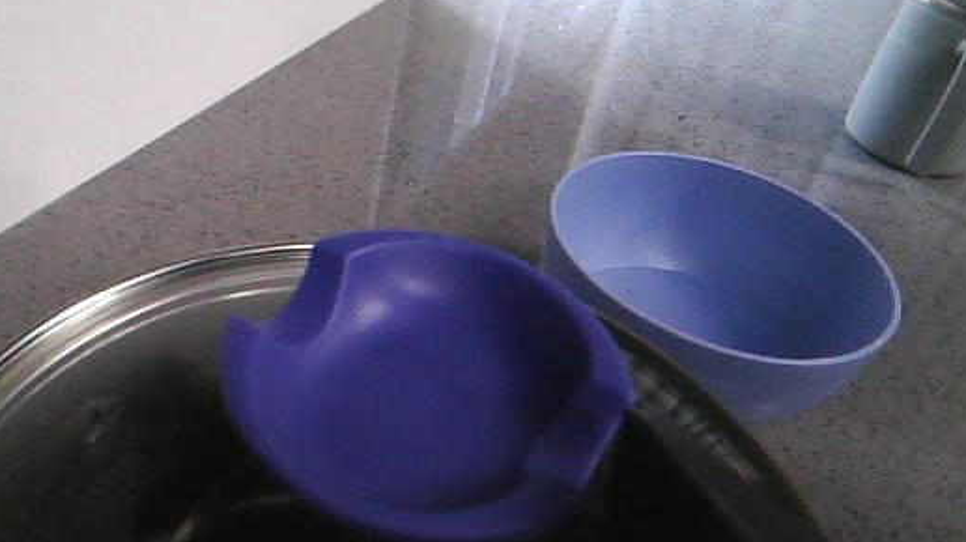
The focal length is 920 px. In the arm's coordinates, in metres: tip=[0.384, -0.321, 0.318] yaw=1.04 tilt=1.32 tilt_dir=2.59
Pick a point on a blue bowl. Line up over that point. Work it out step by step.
Blue bowl: pixel (725, 268)
Going straight down, the gripper lands at: (374, 491)
Offset right in the picture ≈ 0.192 m
Offset up in the picture ≈ 0.283 m
Picture right, in the arm's axes = (cos(yaw), sin(yaw)) = (cos(1.04), sin(1.04)) = (0.506, 0.862)
Picture up, in the arm's axes = (-sin(yaw), cos(yaw)) = (-0.862, 0.506)
Move = offset right * picture right + offset up * picture up = 0.192 * (0.506, 0.862) + 0.283 * (-0.862, 0.506) = (-0.147, 0.309) m
New position = tip + move = (0.384, -0.321) + (-0.147, 0.309) = (0.237, -0.012) m
Distance to move = sqrt((-0.147)^2 + 0.309^2) = 0.342 m
Lined up already (within 0.02 m)? 0.342 >= 0.02, so no
